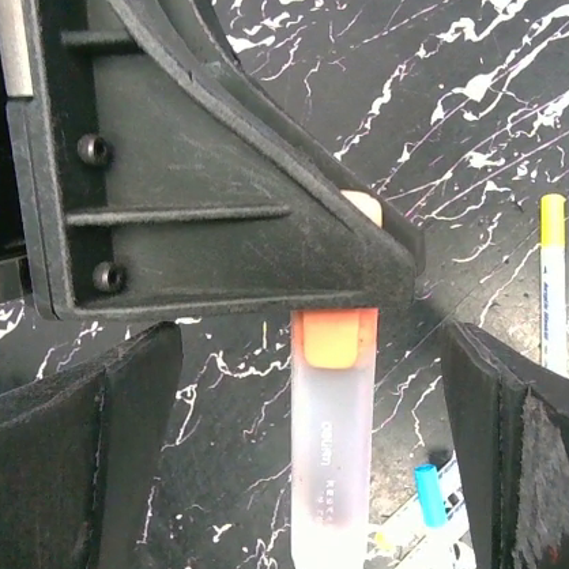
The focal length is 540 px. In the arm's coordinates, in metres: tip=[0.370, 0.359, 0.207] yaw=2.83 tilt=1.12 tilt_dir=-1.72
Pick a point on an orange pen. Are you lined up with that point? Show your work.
Orange pen: pixel (334, 470)
Going straight down, the gripper lands at: (310, 330)
Offset right in the image ≈ 0.003 m
Offset up in the image ≈ -0.039 m
Image right, in the arm's axes = (cos(yaw), sin(yaw)) = (cos(2.83), sin(2.83)) = (-0.952, 0.307)
Image up, in the arm's axes = (-sin(yaw), cos(yaw)) = (-0.307, -0.952)
Move = offset right · image right + offset up · image up = 0.003 · (-0.952, 0.307) + (-0.039) · (-0.307, -0.952) = (0.009, 0.038) m
Goal = tip + move = (0.370, 0.359) + (0.009, 0.038) = (0.379, 0.397) m
Length of the move = √(0.009² + 0.038²) = 0.039 m
Lined up (within 0.02 m)? 0.039 ≥ 0.02, so no
